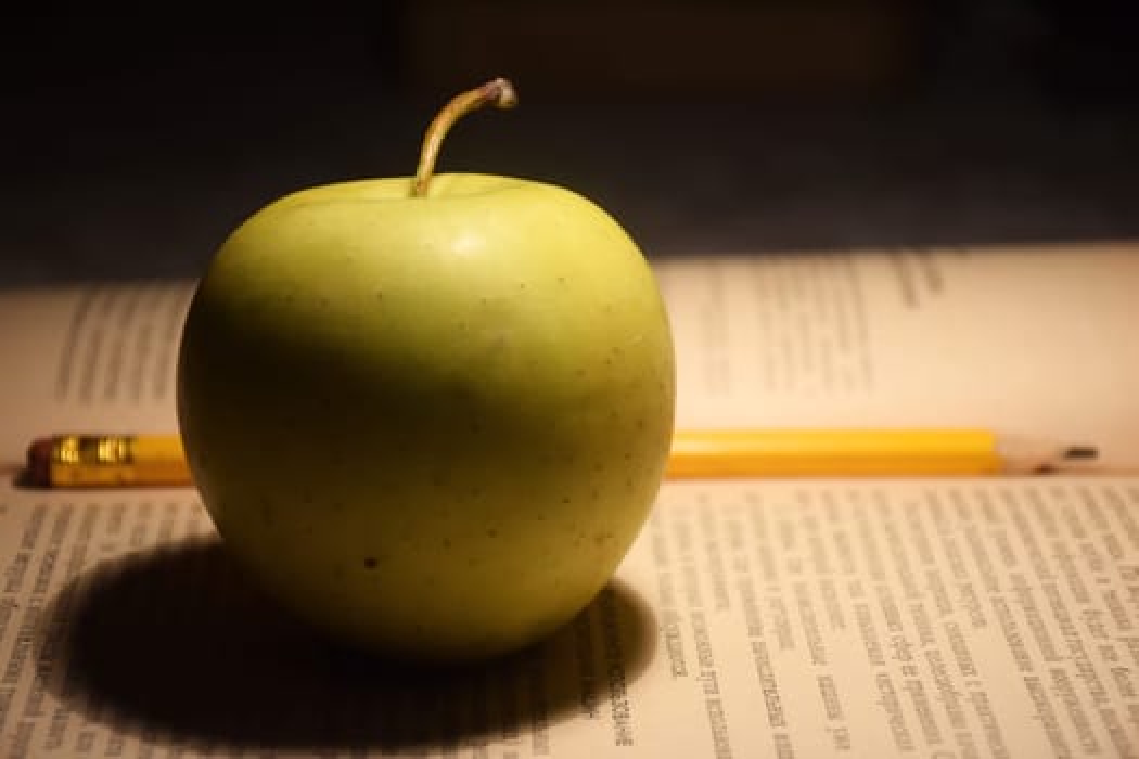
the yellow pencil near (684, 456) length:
18.3 centimeters.
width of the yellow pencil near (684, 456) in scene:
0.6 centimeters.
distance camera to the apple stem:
38.1 centimeters.
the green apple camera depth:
34.7 centimeters.
